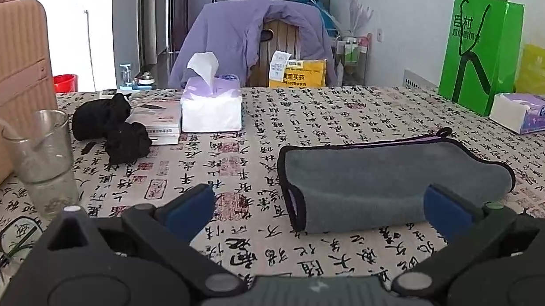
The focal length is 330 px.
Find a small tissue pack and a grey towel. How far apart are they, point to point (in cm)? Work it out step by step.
Small tissue pack: at (212, 101), depth ≈ 50.7 cm
Grey towel: at (369, 175), depth ≈ 42.1 cm
Difference across the image ≈ 25.5 cm
Depth difference = 50.7 − 42.1 = 8.6 cm
Total distance = √(difference across the image² + depth difference²) = √(25.5² + 8.6²) = 26.9 cm
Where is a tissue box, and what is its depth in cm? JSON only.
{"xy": [525, 113], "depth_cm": 57.9}
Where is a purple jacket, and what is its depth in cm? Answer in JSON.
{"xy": [227, 28], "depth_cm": 109.3}
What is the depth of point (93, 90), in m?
2.451
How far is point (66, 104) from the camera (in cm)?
56.3
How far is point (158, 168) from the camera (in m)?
0.405
